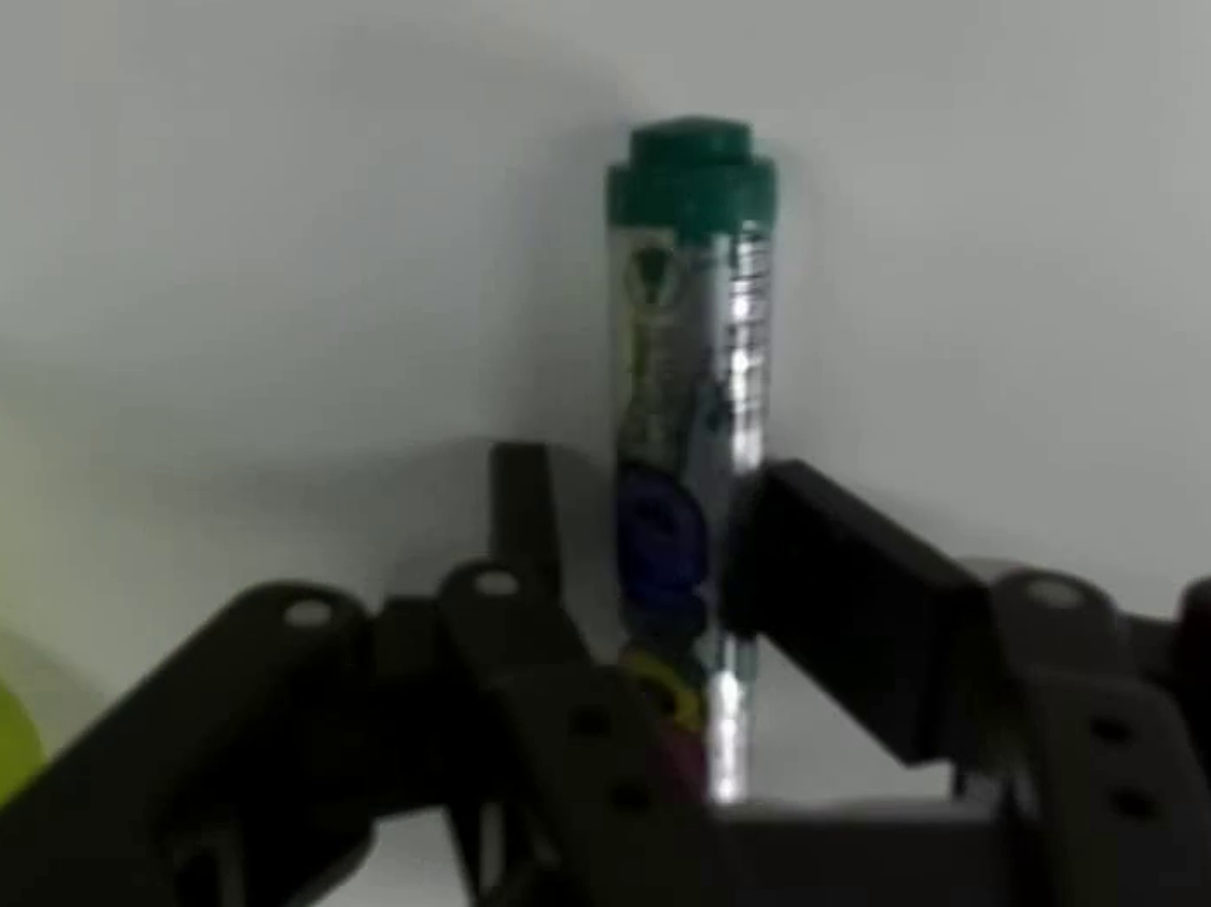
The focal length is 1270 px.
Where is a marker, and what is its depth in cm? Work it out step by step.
Pixel: (696, 184)
Endpoints: (616, 459), (762, 459)
Span in pixels = 762 - 616 = 146 px
Physical span ≈ 1.7 cm
Depth = focal length · physical span / span in pixels = 1270 · 1.7 / 146 = 14.8 cm
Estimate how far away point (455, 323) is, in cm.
17.0
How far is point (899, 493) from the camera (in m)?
0.169
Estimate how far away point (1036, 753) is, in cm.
9.3
